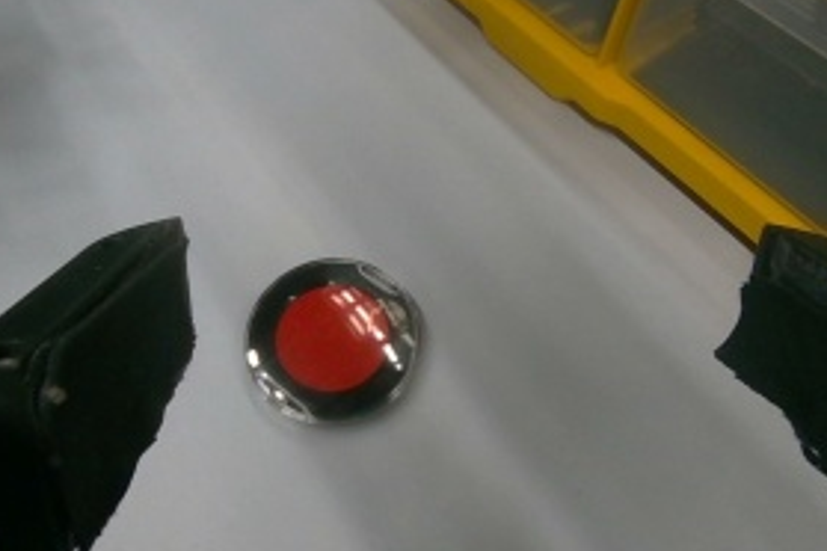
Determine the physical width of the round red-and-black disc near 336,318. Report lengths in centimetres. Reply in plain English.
Roughly 5.9 cm.
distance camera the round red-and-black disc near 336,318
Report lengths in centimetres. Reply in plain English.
It's 23.1 cm away.
